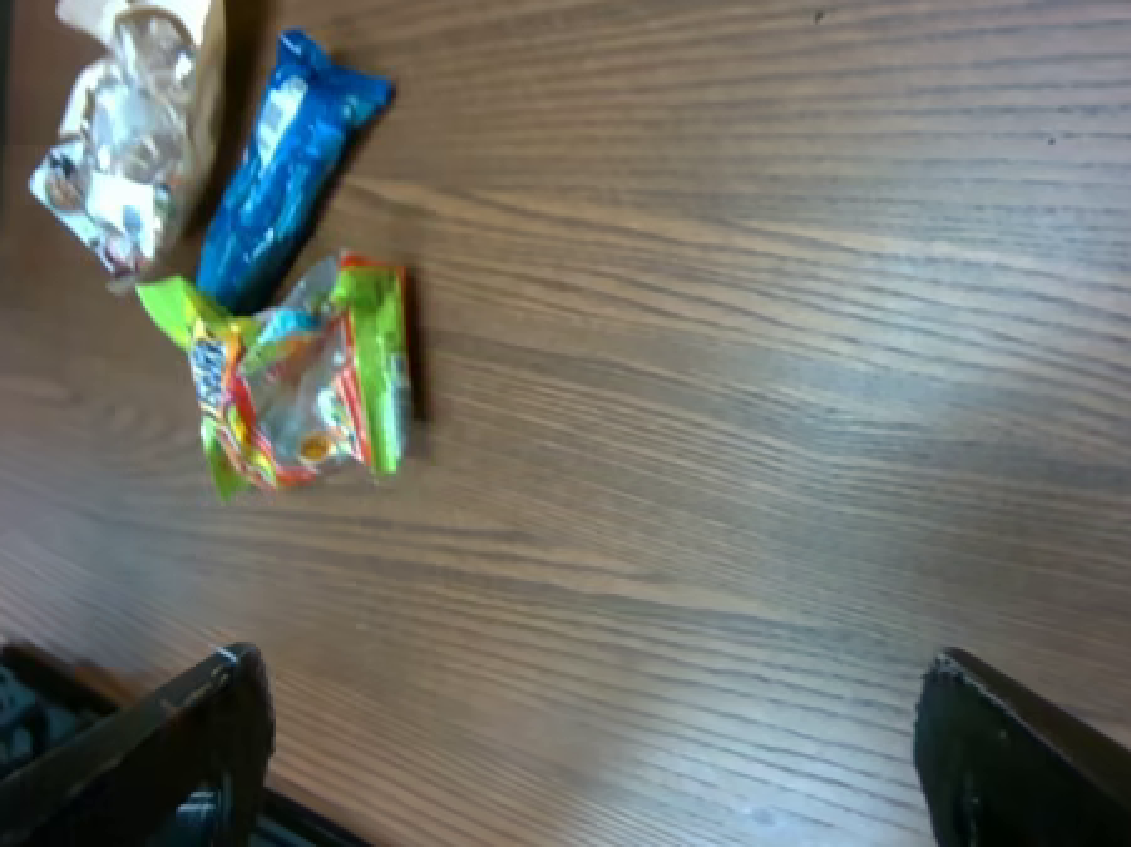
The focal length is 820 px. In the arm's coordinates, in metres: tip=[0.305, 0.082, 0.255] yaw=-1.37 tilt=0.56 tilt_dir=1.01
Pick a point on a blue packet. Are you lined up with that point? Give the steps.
Blue packet: at (327, 98)
Going straight down, the gripper lands at: (855, 446)
Error right in the picture ~ -0.256 m
Error up in the picture ~ 0.164 m
Picture right, in the arm's axes = (cos(yaw), sin(yaw)) = (cos(-1.37), sin(-1.37)) = (0.199, -0.980)
Picture up, in the arm's axes = (-sin(yaw), cos(yaw)) = (0.980, 0.199)
Move = error right * picture right + error up * picture up = -0.256 * (0.199, -0.980) + 0.164 * (0.980, 0.199) = (0.110, 0.284) m
Goal = tip + move = (0.305, 0.082) + (0.110, 0.284) = (0.415, 0.366) m
Length of the move = sqrt(0.110**2 + 0.284**2) = 0.305 m
Lined up (within 0.02 m)? 0.305 >= 0.02, so no
